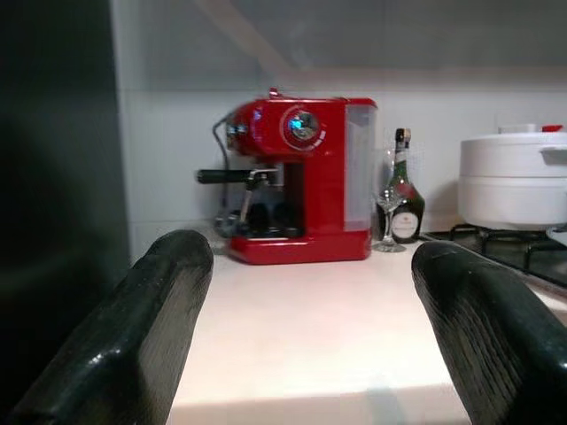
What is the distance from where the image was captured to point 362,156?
623 mm

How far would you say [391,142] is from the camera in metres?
0.84

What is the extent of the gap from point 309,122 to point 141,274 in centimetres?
53.9

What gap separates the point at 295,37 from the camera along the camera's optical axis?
2.652 feet

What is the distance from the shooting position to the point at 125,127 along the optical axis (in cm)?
77.4

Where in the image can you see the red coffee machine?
(298,181)

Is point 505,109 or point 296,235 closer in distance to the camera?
point 296,235

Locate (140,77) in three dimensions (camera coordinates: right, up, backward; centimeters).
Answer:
(-30.9, 29.6, -78.2)

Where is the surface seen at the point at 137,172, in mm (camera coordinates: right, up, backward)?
(-317, 91, -787)

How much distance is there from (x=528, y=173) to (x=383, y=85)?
14.58 inches

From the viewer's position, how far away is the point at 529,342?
0.189 ft

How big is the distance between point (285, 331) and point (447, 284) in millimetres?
299

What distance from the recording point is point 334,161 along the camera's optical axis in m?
0.60

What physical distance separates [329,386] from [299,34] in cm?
75.9

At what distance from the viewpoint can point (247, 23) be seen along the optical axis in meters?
0.79

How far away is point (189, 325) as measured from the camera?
0.276 ft

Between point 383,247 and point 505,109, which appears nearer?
point 383,247
